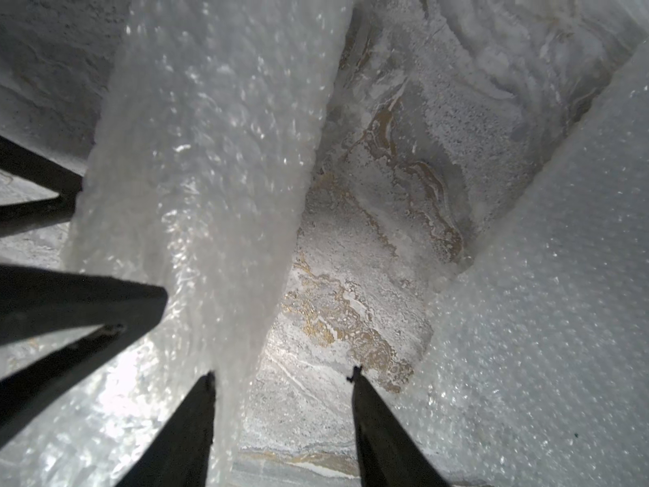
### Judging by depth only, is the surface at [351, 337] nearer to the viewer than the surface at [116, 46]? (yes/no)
no

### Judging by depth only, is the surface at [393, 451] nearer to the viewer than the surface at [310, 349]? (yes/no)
yes

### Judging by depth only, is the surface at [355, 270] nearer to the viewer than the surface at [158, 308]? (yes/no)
no

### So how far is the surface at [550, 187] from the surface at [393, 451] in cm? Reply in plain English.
Straight-line distance, the surface at [550, 187] to the surface at [393, 451]: 23.3 cm.

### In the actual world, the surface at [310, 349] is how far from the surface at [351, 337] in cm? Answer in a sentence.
The distance from the surface at [310, 349] to the surface at [351, 337] is 3.2 cm.

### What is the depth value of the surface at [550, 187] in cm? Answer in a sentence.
Judging by eye, the surface at [550, 187] is 22.6 cm from the camera.

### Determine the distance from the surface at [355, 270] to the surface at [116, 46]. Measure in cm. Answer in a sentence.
The Euclidean distance from the surface at [355, 270] to the surface at [116, 46] measures 19.8 cm.

